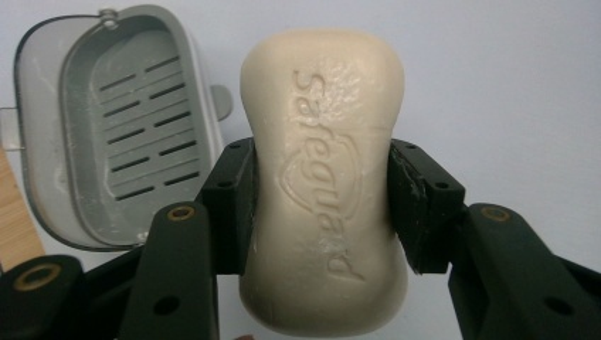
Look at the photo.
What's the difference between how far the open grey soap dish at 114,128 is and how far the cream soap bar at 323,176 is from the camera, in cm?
Around 8.6cm
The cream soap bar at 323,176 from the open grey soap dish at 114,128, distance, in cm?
Around 14.0cm
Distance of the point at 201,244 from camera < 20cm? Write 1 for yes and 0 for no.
1
